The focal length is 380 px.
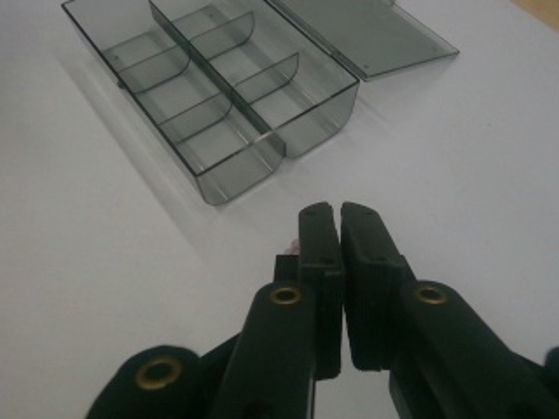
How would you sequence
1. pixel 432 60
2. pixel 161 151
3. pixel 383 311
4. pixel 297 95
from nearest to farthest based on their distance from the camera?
1. pixel 383 311
2. pixel 161 151
3. pixel 297 95
4. pixel 432 60

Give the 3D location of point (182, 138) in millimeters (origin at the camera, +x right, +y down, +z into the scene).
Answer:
(-68, -50, 269)

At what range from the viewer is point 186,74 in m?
0.30

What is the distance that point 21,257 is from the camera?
23.4cm

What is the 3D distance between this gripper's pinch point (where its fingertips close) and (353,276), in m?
0.04

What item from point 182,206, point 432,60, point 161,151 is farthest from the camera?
point 432,60

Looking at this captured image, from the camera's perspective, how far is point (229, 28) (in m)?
0.30

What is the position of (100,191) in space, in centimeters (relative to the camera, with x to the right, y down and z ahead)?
(-11.8, -1.2, 25.6)

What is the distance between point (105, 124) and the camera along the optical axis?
282 mm

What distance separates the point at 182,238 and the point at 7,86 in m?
0.20

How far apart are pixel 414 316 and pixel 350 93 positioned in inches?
7.98

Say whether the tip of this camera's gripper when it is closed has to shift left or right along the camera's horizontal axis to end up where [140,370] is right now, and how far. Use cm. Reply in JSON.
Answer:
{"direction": "left", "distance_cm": 3.4}

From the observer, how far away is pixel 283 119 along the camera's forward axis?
28.3 centimetres

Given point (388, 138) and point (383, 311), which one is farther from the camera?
point (388, 138)

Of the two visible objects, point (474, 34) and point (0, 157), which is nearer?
point (0, 157)

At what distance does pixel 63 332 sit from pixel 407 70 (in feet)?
1.01

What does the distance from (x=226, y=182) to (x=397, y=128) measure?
0.14 metres

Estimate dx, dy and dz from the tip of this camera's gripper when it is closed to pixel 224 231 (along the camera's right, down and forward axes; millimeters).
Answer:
(-48, 7, 131)

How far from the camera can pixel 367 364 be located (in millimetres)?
77

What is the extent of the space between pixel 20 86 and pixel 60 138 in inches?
2.63

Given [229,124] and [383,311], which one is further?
[229,124]

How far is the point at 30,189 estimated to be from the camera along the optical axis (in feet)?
0.84

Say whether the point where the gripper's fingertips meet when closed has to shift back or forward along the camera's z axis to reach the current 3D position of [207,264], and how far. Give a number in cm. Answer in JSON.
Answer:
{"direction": "forward", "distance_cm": 12.1}

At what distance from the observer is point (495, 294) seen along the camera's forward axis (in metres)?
0.22

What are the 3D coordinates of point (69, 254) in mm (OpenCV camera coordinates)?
(-128, 27, 235)

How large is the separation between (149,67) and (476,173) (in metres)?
0.25

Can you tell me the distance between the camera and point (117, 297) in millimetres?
223
